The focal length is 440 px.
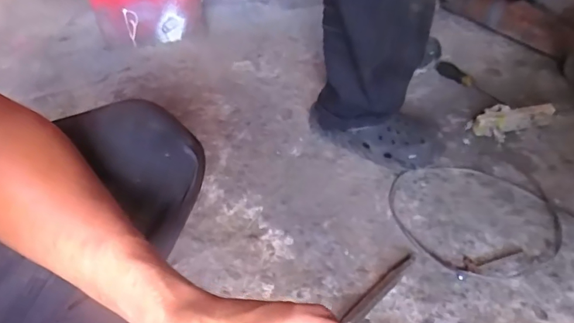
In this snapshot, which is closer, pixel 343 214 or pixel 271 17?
pixel 343 214

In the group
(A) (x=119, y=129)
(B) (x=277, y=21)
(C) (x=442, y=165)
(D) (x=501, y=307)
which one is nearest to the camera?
(A) (x=119, y=129)

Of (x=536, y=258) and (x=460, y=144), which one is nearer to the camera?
(x=536, y=258)

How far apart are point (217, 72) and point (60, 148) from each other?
33.52 inches

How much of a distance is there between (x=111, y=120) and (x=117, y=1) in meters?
0.931

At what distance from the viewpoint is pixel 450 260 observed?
2.153ft

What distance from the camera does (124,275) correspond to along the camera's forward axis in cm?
26.3

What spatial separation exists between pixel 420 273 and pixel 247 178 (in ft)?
1.145

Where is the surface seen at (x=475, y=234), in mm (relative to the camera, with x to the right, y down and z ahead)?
(293, 114, 694)

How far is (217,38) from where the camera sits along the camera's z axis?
50.55 inches

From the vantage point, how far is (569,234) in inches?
26.76

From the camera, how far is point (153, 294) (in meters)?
0.252

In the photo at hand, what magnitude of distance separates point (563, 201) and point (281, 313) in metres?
0.664

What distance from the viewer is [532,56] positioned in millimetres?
1109

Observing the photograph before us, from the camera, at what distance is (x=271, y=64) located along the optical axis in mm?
1132

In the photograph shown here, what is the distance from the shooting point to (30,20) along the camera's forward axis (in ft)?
4.878

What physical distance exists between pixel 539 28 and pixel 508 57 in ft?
0.342

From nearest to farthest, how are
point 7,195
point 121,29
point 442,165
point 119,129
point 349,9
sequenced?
point 7,195 → point 119,129 → point 349,9 → point 442,165 → point 121,29

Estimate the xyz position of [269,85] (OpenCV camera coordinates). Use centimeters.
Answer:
(-4.3, -18.5, 106.3)

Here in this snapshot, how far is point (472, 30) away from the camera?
4.033 feet

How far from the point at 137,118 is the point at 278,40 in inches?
36.22

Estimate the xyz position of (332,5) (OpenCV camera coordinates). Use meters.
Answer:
(0.070, -0.243, 0.686)

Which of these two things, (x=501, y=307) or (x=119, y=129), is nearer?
(x=119, y=129)
